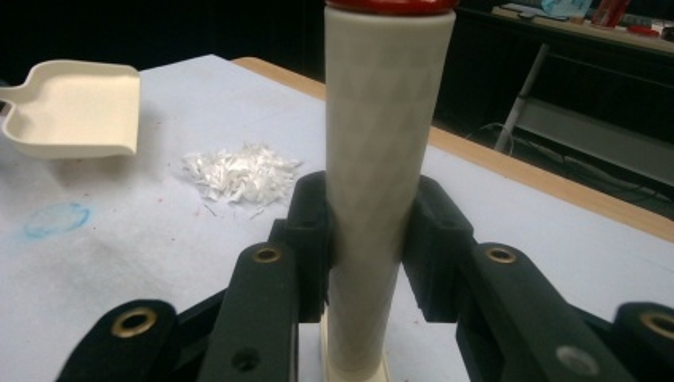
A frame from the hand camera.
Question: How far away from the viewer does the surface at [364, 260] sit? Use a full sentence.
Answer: The camera is separated from the surface at [364, 260] by 9.5 cm.

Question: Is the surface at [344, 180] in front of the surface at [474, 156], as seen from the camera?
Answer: yes

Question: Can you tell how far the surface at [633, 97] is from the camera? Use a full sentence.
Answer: The photo places the surface at [633, 97] at a depth of 126.6 cm.

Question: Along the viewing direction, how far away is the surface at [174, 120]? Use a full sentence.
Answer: The distance from the camera to the surface at [174, 120] is 47.2 cm.

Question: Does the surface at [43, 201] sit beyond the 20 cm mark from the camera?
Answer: yes

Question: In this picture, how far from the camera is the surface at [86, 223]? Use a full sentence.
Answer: In camera coordinates, the surface at [86, 223] has a depth of 31.0 cm.

